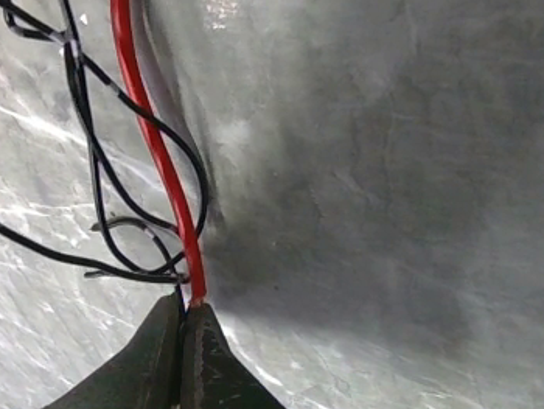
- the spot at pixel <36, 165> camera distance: 0.146 m
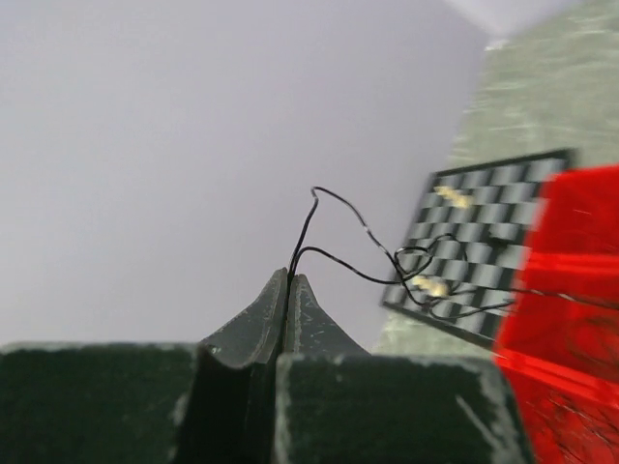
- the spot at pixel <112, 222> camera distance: 0.636 m
